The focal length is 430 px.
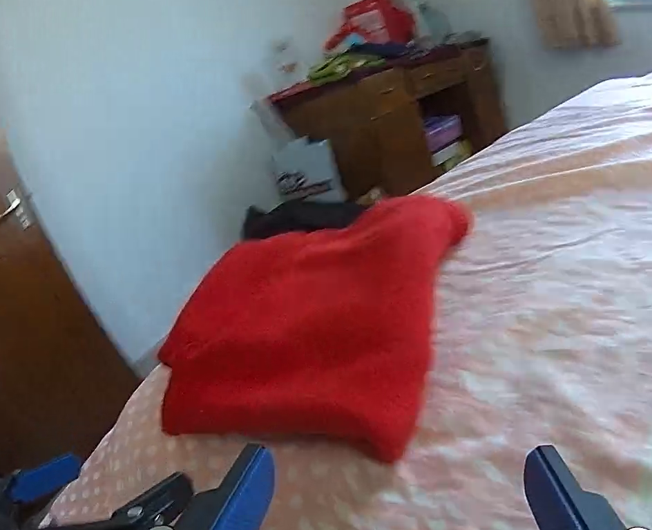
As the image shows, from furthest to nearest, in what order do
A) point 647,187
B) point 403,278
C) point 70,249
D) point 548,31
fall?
point 548,31, point 70,249, point 647,187, point 403,278

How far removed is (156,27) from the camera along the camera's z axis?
1.58m

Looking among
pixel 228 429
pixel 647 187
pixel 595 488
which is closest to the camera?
pixel 595 488

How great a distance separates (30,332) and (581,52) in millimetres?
2747

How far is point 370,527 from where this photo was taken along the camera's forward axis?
0.18m

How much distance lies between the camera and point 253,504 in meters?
0.10

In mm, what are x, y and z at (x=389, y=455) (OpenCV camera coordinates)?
(32, 100, 207)

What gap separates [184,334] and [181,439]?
0.271 feet

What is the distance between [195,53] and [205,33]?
119mm

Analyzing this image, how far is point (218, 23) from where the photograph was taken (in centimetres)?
175.1

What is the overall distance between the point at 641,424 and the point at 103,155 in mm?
1840

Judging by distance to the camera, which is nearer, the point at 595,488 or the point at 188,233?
the point at 595,488

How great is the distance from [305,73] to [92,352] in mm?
1468

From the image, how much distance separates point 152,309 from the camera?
5.736ft

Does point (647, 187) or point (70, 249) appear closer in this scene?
point (647, 187)

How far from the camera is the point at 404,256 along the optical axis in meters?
0.33

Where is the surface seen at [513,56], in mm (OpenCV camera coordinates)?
(1001, -1254, 2083)

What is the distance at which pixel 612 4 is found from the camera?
1503 millimetres

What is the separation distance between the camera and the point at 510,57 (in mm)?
2097

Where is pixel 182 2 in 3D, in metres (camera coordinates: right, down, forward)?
(-0.704, -1.232, 1.626)

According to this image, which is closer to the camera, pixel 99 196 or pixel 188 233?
pixel 99 196

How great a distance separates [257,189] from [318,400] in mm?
1843

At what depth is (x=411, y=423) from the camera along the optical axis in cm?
22.2
